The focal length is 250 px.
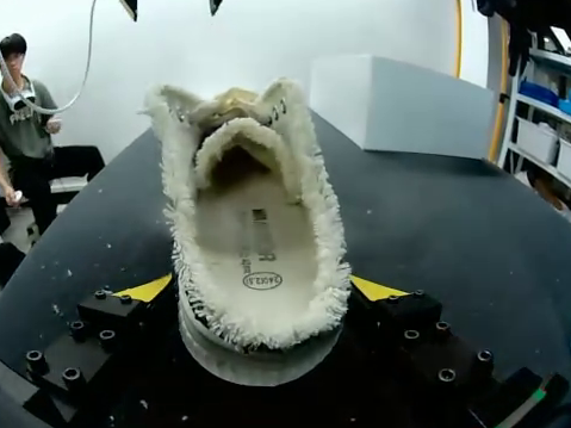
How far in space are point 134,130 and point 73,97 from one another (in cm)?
54.1

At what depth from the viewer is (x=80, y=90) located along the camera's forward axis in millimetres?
1074

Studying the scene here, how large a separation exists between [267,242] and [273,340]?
0.227 feet

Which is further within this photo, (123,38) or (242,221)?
(123,38)

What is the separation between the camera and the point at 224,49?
120.6 centimetres

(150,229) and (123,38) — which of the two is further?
(123,38)

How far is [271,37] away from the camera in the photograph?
3.972 ft

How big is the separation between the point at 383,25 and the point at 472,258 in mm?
1717

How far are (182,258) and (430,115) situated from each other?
0.404 metres

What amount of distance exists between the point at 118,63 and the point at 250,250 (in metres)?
1.650

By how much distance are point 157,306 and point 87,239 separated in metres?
0.119

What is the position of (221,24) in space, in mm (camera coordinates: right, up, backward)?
(-349, 1086, -1116)

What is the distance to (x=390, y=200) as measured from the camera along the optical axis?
227 millimetres

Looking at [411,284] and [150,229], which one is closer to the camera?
[411,284]

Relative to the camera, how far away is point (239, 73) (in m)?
1.301

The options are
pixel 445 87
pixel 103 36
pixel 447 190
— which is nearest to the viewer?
pixel 447 190

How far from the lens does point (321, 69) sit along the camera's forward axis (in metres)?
0.517

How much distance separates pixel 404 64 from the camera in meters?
0.286

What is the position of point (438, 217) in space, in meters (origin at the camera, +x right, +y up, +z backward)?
(0.143, -0.006, -0.205)

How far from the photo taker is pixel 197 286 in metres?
0.077

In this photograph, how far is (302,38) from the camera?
4.059 ft

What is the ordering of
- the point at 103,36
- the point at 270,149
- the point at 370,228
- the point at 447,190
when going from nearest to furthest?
the point at 270,149
the point at 370,228
the point at 447,190
the point at 103,36

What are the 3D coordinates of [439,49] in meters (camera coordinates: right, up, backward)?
(1.190, 1.171, -1.318)
